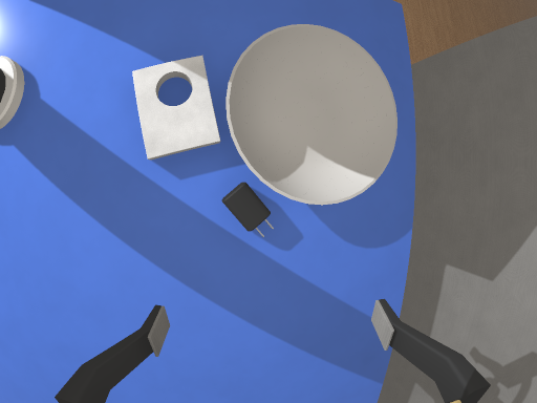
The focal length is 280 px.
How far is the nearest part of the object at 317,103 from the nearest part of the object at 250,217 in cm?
2 cm.

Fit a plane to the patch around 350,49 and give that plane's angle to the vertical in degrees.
27°.

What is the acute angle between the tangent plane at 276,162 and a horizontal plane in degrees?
35°.

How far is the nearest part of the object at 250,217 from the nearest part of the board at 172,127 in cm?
5 cm.

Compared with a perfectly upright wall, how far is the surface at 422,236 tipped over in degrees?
0°.

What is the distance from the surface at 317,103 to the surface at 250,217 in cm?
15 cm.

